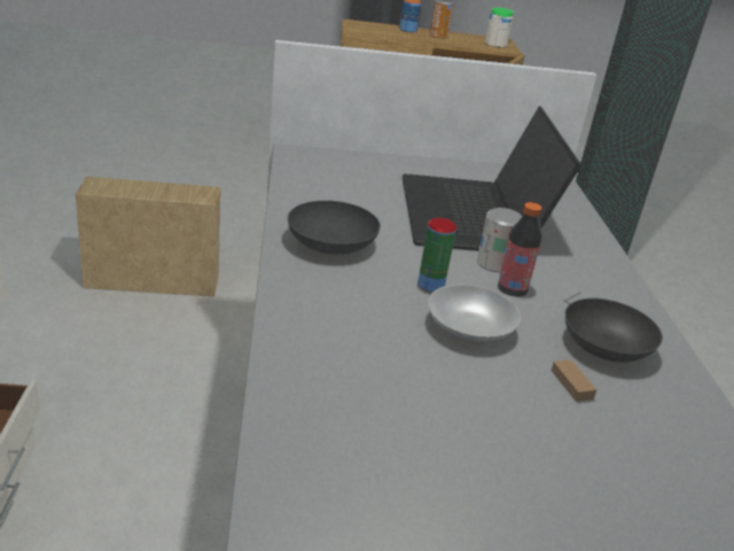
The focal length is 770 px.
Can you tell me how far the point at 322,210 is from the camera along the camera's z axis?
161.4 cm

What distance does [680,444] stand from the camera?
1153 millimetres

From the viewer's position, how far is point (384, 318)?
1.350 meters

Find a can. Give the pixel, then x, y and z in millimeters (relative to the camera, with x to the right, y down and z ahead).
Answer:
(436, 254), at (126, -39, 1397)

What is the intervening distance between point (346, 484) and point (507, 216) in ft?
2.314

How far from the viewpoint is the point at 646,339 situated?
1.352 meters

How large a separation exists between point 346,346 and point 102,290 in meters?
1.746

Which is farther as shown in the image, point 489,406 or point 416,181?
point 416,181

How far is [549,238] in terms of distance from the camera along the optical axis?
1699mm

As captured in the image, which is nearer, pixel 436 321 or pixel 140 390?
pixel 436 321

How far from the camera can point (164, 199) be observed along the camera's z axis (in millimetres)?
2598

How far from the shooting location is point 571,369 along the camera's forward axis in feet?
4.107

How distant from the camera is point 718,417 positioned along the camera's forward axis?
122.1cm

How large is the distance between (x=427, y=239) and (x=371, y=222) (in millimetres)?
216

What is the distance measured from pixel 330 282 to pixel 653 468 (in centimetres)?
63.7

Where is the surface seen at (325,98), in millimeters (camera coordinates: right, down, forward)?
(-105, -444, 1928)

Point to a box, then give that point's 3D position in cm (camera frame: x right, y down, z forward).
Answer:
[574, 380], at (33.0, 16.7, 122.6)

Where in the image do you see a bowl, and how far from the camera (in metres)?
(333, 226), 1.608 metres

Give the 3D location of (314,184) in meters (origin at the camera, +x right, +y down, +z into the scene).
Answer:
(-0.122, -0.213, 1.797)

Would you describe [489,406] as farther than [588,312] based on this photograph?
No
